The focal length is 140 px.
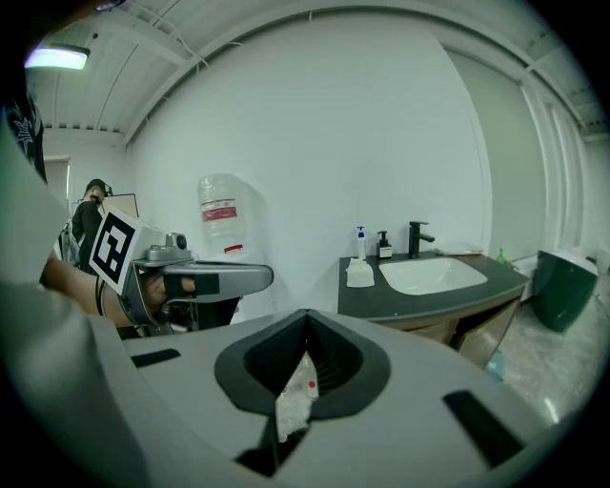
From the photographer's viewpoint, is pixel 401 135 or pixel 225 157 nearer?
pixel 401 135

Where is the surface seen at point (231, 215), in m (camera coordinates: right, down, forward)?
(-0.413, -0.145, 0.736)

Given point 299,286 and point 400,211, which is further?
point 299,286

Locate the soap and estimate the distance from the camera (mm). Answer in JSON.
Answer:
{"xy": [358, 275], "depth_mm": 464}

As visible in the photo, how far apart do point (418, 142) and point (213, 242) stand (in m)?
1.240

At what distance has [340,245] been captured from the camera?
2.588ft

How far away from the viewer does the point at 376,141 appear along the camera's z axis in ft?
2.030

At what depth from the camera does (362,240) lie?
0.683m

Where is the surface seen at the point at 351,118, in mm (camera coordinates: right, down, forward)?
(246, -669, 619)

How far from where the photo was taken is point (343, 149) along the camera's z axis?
67.2cm

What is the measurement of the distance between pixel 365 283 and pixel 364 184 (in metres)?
0.509

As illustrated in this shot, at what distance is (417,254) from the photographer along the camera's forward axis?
61.8 cm

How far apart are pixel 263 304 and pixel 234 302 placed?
2.857ft

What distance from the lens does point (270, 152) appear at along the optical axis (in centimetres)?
76.8

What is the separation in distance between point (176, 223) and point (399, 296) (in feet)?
5.555

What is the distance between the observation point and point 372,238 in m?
0.737

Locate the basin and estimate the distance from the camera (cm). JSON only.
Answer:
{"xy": [430, 275], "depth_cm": 54.2}

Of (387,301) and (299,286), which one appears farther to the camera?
(299,286)

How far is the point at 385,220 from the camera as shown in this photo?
699mm

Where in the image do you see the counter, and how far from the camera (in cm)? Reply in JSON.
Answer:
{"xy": [401, 303], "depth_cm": 33.5}
